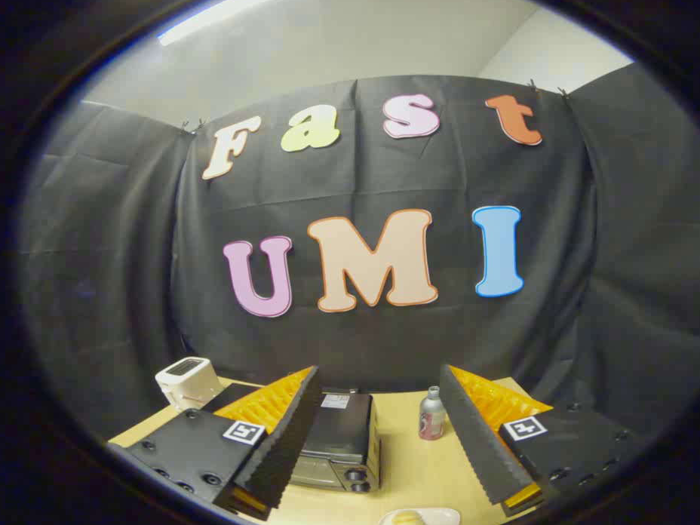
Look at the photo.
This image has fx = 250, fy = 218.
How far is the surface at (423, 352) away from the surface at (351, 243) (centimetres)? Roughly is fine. approx 44 centimeters
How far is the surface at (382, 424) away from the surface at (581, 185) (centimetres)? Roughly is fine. approx 110 centimeters
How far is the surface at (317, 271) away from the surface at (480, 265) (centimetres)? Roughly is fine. approx 48 centimeters
